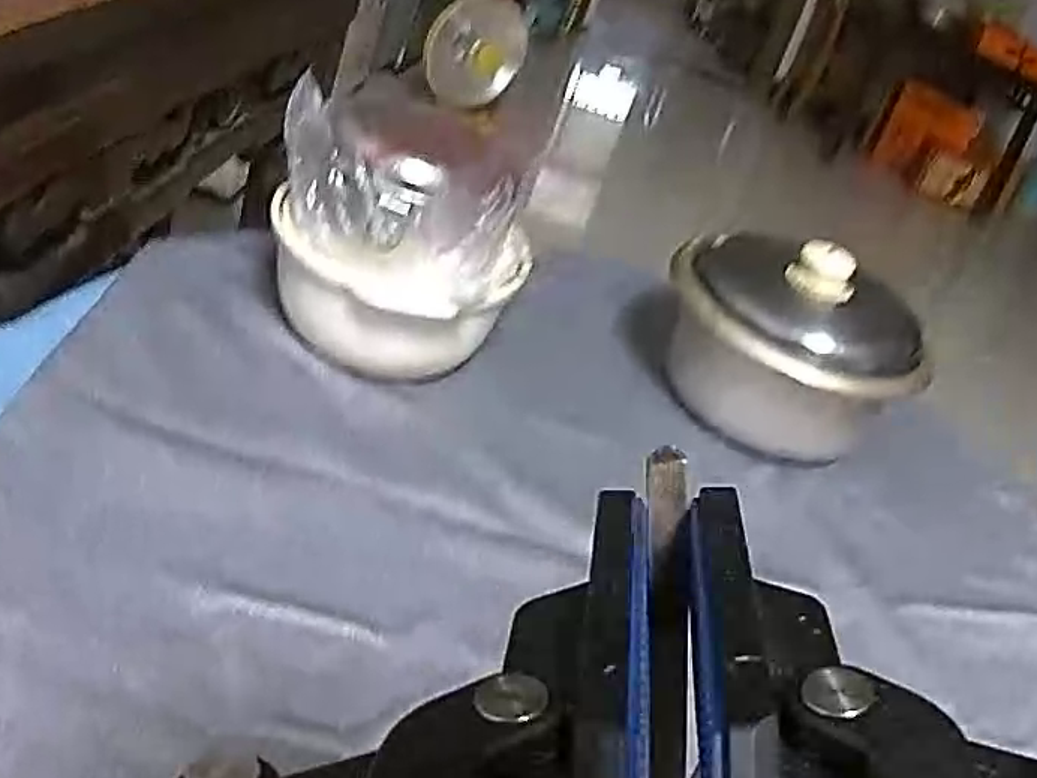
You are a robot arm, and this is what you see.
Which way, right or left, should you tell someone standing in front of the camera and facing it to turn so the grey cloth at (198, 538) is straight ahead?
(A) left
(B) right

B

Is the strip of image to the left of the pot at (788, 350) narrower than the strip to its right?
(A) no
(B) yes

A

